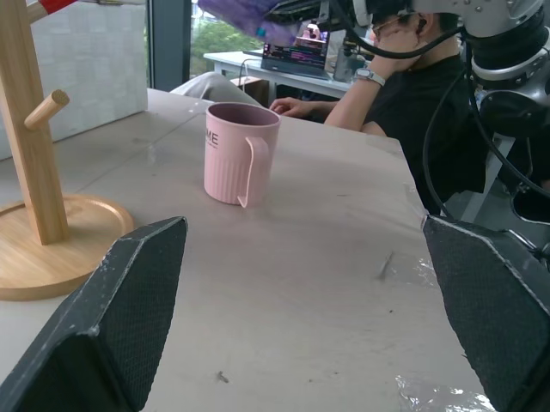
Tip to tip, the mug @ (241, 153) measures about 11 centimetres.
From the image, the width of the mug @ (241, 153) is estimated at 7 centimetres.
Looking through the camera, the person @ (404, 93) is about 82 centimetres away.
